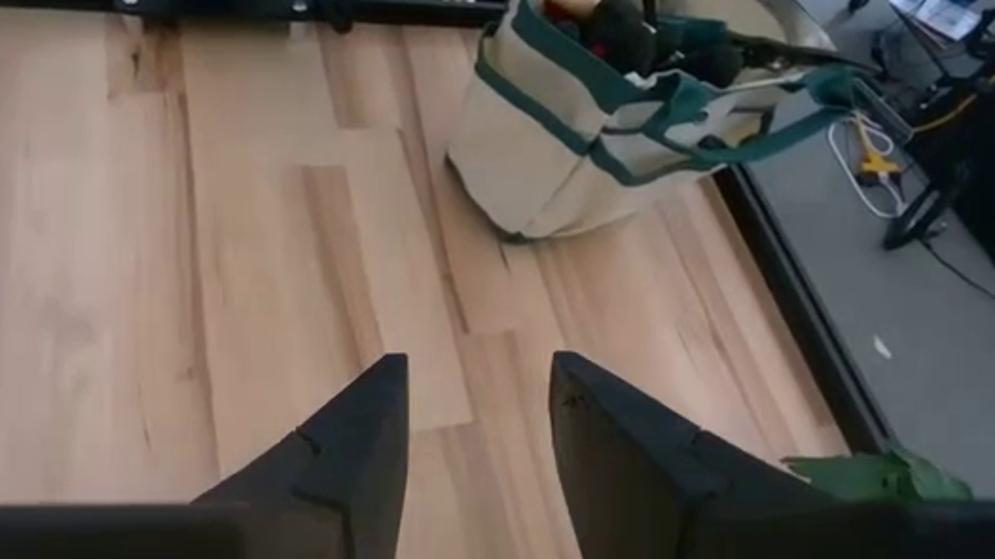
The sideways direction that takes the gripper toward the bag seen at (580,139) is right.
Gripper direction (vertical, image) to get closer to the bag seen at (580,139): up.
